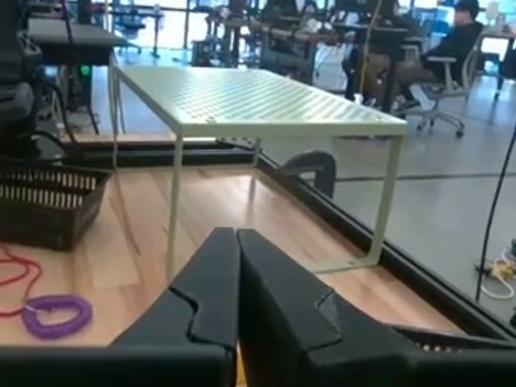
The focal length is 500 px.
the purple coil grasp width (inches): 2.1
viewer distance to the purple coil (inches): 15.9
